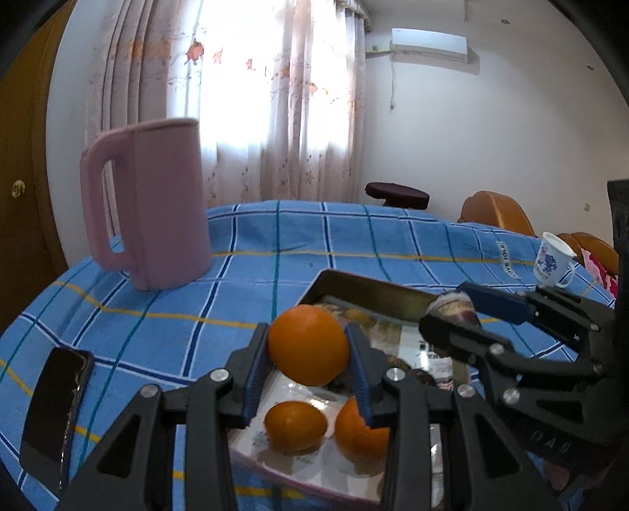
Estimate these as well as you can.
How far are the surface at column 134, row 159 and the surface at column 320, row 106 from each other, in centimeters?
174.6
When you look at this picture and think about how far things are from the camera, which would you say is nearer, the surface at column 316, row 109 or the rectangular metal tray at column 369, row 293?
rectangular metal tray at column 369, row 293
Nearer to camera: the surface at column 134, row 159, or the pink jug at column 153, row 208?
surface at column 134, row 159
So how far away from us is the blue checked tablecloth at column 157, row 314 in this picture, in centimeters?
23.0
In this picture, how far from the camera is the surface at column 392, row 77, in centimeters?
180.8
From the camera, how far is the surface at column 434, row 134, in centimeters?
191.3
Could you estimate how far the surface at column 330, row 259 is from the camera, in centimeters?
35.8
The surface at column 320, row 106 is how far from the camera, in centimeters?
151.5
